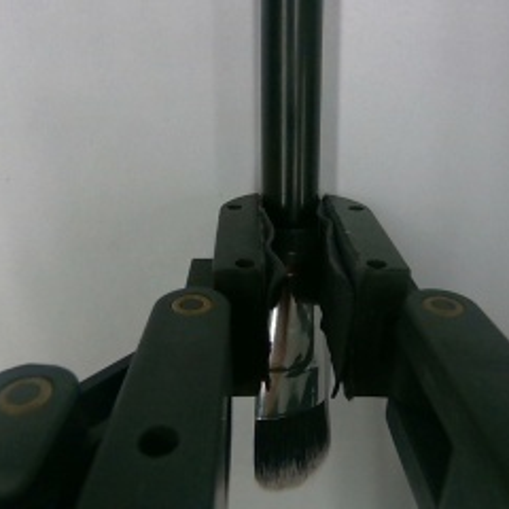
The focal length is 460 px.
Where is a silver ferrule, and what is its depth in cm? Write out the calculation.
Pixel: (295, 384)
Opposite edges: (292, 291), (292, 414)
Size in pixels = 414 - 291 = 123 px
True size ~ 2.6 cm
Depth = focal length * true size / size in pixels = 460 * 2.6 / 123 = 9.7 cm
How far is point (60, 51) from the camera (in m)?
0.10
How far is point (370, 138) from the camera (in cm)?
10.0
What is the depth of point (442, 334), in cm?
6.8
